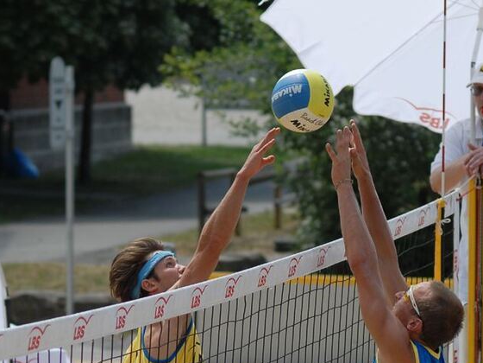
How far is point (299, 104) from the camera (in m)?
9.63
